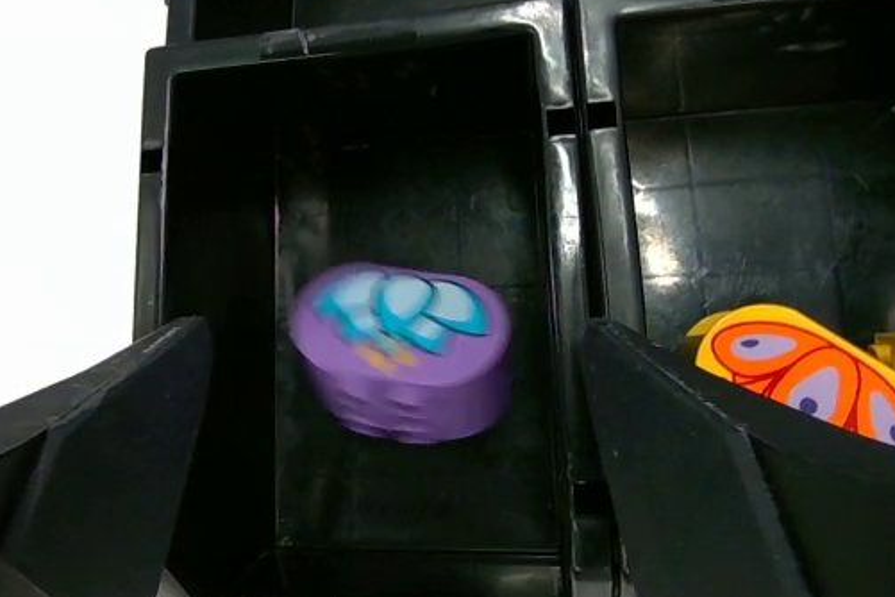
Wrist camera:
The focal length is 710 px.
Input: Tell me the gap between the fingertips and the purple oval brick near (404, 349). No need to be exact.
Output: 51 mm.
